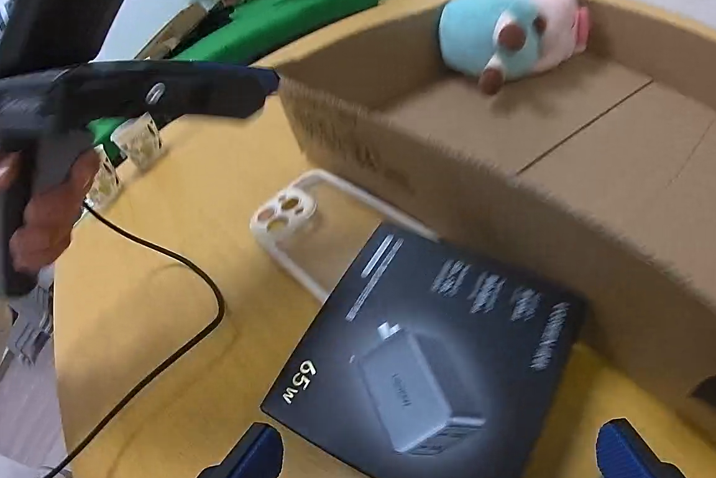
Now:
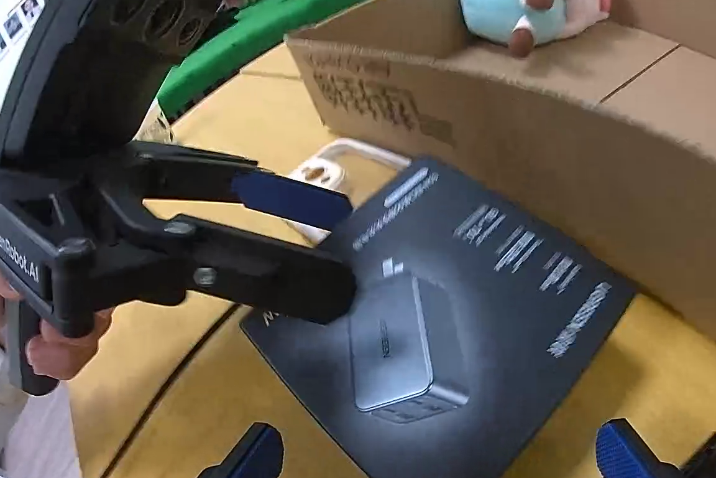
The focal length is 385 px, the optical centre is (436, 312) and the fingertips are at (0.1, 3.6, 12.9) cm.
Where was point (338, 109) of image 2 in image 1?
[314, 140]
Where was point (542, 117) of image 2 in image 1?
[478, 184]
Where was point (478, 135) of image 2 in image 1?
[431, 188]
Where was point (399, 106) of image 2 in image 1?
[365, 150]
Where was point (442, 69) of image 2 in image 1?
[398, 132]
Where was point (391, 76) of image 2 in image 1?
[357, 126]
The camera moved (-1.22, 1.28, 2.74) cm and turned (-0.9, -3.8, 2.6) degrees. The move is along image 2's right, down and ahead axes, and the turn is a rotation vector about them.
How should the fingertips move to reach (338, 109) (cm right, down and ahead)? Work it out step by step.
Match in image 1: (314, 140)
Lens distortion: too large to triangulate
Depth by eye ≈ 22.4 cm
Right of the camera ≈ -6.5 cm
Down from the camera ≈ -13.5 cm
From the fingertips = (right, down, depth) − fingertips = (-6.5, -13.5, 22.4) − (0.1, 3.6, 12.9) = (-6.6, -17.1, 9.5) cm
If I closed now, would that point be between the fingertips? no
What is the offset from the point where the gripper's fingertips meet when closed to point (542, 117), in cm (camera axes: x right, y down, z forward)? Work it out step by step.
Match in image 1: (478, 184)
Lens distortion: too large to triangulate
Depth by eye ≈ 11.5 cm
Right of the camera ≈ 3.6 cm
Down from the camera ≈ -6.6 cm
From the fingertips = (right, down, depth) − fingertips = (3.6, -6.6, 11.5) − (0.1, 3.6, 12.9) = (3.5, -10.2, -1.4) cm
If I closed now, would that point be between the fingertips? no
